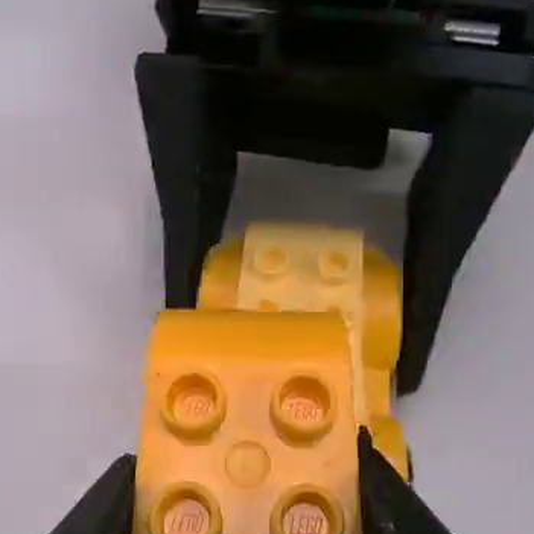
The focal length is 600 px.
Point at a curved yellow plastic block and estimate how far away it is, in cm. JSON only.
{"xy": [248, 514], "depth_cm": 8.2}
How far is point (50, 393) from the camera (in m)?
0.181
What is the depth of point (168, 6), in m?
0.160
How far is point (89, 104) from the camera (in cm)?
25.0
